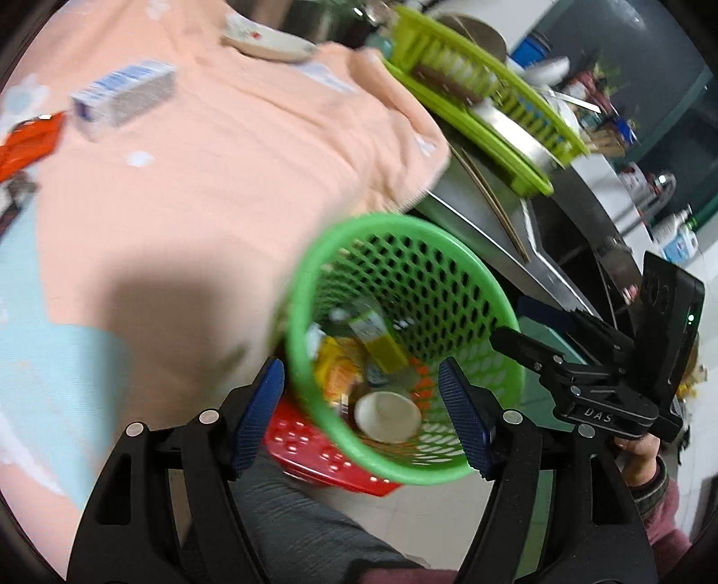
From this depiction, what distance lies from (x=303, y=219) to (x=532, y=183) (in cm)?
44.9

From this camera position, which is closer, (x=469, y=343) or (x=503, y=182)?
(x=469, y=343)

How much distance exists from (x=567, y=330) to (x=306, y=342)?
216 millimetres

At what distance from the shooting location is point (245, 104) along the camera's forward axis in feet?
0.72

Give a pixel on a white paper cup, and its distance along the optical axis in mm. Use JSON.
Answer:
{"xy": [387, 415], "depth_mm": 313}

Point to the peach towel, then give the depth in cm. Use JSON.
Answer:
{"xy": [202, 179], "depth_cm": 16.5}

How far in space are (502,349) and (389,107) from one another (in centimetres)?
38.4

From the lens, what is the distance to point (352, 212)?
0.27 meters

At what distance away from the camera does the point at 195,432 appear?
2.51 inches

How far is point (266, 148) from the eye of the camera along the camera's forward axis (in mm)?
204

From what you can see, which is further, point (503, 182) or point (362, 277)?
point (503, 182)

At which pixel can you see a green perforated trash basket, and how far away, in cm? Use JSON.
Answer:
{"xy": [488, 296], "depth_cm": 32.3}

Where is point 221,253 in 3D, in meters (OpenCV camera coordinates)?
(-0.084, -0.022, 0.150)

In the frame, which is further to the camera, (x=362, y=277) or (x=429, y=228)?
(x=362, y=277)

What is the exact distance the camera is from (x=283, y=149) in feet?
0.69

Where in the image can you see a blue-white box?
[123, 96]

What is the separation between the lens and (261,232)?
169mm

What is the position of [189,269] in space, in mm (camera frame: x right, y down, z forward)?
(-98, -12, 137)

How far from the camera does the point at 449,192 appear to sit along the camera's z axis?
1.047 feet

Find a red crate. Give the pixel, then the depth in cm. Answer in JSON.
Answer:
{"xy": [313, 449], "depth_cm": 37.3}

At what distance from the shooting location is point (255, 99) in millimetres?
227

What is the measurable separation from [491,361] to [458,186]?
234mm
